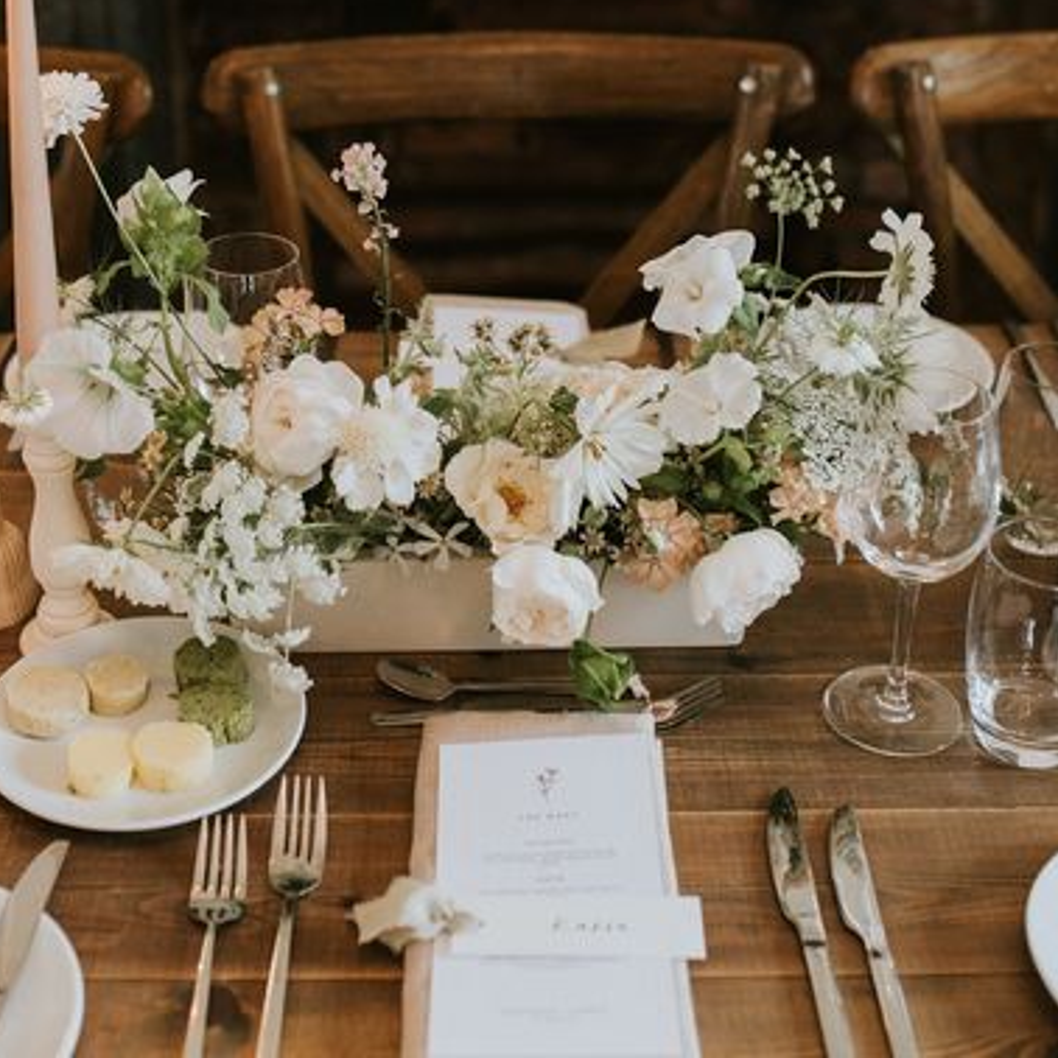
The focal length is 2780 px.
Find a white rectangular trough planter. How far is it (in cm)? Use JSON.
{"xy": [468, 614], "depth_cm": 142.7}
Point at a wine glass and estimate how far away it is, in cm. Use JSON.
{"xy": [916, 549], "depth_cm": 136.9}
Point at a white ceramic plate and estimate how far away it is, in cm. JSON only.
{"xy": [138, 804], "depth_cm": 132.5}
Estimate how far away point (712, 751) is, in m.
1.37
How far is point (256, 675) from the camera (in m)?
1.40
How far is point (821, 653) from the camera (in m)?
1.44
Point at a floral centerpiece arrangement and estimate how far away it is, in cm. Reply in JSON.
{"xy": [482, 438], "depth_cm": 137.3}
